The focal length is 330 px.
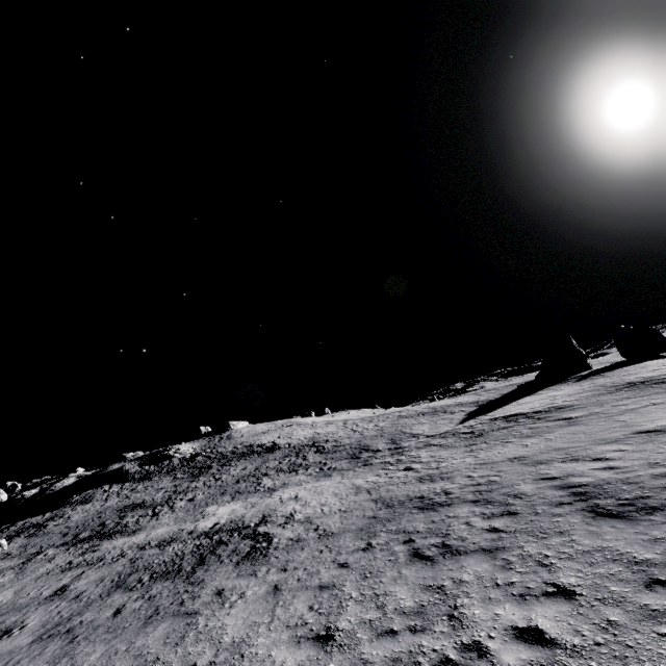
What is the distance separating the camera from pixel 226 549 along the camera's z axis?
576 inches

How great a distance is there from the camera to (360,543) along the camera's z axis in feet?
34.8

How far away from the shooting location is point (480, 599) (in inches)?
226

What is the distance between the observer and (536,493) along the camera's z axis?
9969mm

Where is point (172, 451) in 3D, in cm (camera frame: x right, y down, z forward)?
(-2837, 2084, 5875)

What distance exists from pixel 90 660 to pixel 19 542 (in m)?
37.0

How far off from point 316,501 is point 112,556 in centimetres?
1303

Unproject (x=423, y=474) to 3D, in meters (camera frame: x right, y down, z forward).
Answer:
(4.84, 7.58, 17.89)

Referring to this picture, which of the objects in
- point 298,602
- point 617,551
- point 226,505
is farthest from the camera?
point 226,505

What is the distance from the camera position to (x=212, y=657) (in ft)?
21.9

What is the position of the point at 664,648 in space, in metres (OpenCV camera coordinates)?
(3.74, 3.56, 3.76)

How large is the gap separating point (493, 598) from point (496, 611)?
0.37 meters

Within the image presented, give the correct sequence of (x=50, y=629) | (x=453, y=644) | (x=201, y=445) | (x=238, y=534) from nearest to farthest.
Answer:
(x=453, y=644) < (x=50, y=629) < (x=238, y=534) < (x=201, y=445)

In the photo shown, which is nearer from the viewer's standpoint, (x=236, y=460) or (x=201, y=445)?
(x=236, y=460)

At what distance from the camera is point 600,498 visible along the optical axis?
322 inches

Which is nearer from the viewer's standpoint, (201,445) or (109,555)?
(109,555)

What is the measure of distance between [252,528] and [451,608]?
13773 millimetres

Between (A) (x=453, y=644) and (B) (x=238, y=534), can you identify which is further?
(B) (x=238, y=534)

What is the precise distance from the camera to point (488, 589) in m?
5.96

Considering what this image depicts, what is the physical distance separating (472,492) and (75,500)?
57638 mm

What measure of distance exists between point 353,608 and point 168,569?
38.0ft

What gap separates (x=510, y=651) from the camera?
4414 mm

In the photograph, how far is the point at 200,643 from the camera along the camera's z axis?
738 centimetres
